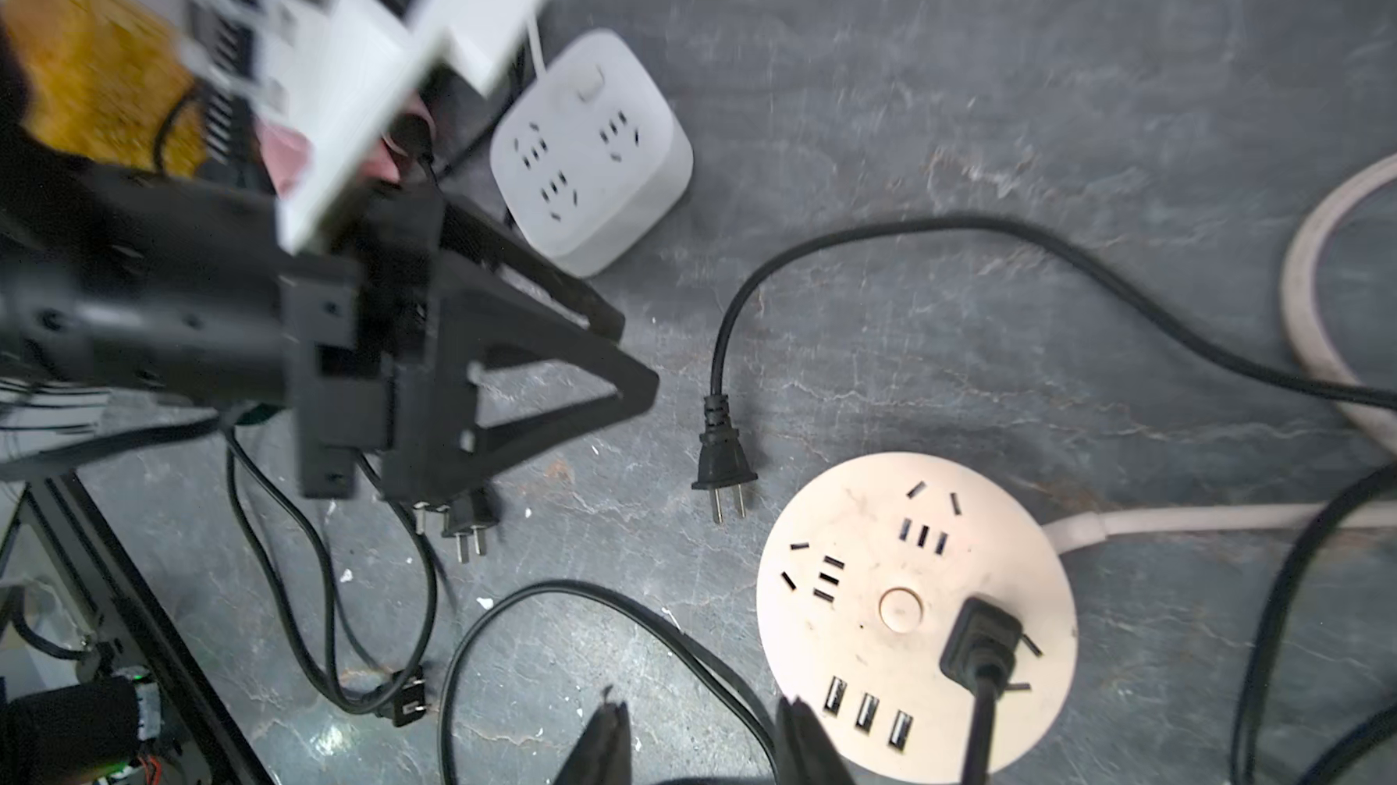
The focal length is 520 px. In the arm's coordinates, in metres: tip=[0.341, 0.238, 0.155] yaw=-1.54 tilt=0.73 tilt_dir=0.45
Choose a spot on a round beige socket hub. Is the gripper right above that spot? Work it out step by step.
Round beige socket hub: at (902, 537)
Spot straight below the gripper: (808, 629)
Error right in the picture ≈ 0.035 m
Error up in the picture ≈ 0.033 m
Picture right, in the arm's axes = (cos(yaw), sin(yaw)) = (cos(-1.54), sin(-1.54)) = (0.031, -1.000)
Picture up, in the arm's axes = (-sin(yaw), cos(yaw)) = (1.000, 0.031)
Move = error right · picture right + error up · picture up = 0.035 · (0.031, -1.000) + 0.033 · (1.000, 0.031) = (0.034, -0.034) m
Goal = tip + move = (0.341, 0.238) + (0.034, -0.034) = (0.375, 0.204) m
Length of the move = √(0.034² + (-0.034)²) = 0.048 m
Lined up (within 0.02 m)? 0.048 ≥ 0.02, so no
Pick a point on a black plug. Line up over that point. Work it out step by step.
Black plug: at (726, 468)
Spot straight below the gripper: (808, 629)
Error right in the picture ≈ -0.038 m
Error up in the picture ≈ 0.061 m
Picture right, in the arm's axes = (cos(yaw), sin(yaw)) = (cos(-1.54), sin(-1.54)) = (0.031, -1.000)
Picture up, in the arm's axes = (-sin(yaw), cos(yaw)) = (1.000, 0.031)
Move = error right · picture right + error up · picture up = -0.038 · (0.031, -1.000) + 0.061 · (1.000, 0.031) = (0.060, 0.040) m
Goal = tip + move = (0.341, 0.238) + (0.060, 0.040) = (0.401, 0.278) m
Length of the move = √(0.060² + 0.040²) = 0.072 m
Lined up already (within 0.02 m)? 0.072 ≥ 0.02, so no
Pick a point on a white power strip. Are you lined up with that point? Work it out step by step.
White power strip: at (590, 150)
Spot straight below the gripper: (808, 629)
Error right in the picture ≈ -0.102 m
Error up in the picture ≈ 0.214 m
Picture right, in the arm's axes = (cos(yaw), sin(yaw)) = (cos(-1.54), sin(-1.54)) = (0.031, -1.000)
Picture up, in the arm's axes = (-sin(yaw), cos(yaw)) = (1.000, 0.031)
Move = error right · picture right + error up · picture up = -0.102 · (0.031, -1.000) + 0.214 · (1.000, 0.031) = (0.211, 0.109) m
Goal = tip + move = (0.341, 0.238) + (0.211, 0.109) = (0.552, 0.347) m
Length of the move = √(0.211² + 0.109²) = 0.237 m
Lined up (within 0.02 m)? 0.237 ≥ 0.02, so no
